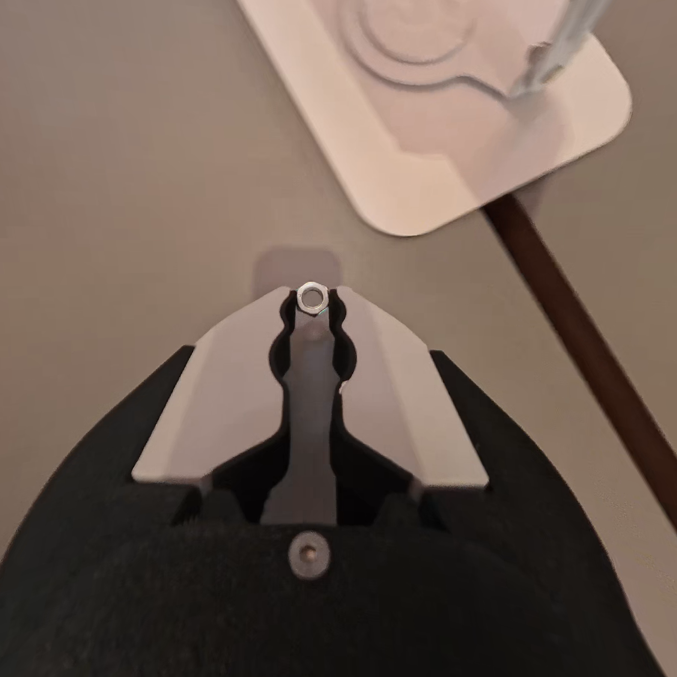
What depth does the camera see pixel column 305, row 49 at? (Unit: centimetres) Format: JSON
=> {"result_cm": 19.1}
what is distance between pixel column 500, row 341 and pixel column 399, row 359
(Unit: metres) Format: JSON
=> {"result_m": 0.121}
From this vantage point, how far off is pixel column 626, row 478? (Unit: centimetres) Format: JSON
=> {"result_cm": 19.2}
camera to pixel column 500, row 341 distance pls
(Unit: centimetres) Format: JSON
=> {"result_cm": 19.2}
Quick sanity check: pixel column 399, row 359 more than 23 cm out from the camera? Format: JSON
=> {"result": false}
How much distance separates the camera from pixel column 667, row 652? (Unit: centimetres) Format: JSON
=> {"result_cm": 18.8}
